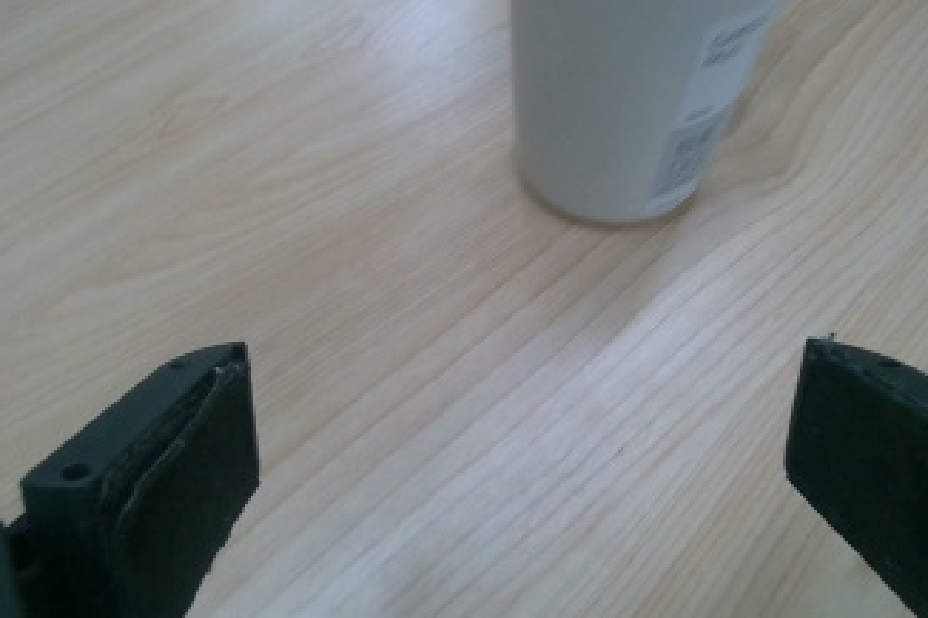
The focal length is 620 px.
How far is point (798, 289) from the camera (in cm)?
20.3
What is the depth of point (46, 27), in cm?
29.8
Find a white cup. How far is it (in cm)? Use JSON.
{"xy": [633, 58], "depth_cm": 15.6}
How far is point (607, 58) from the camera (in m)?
0.159
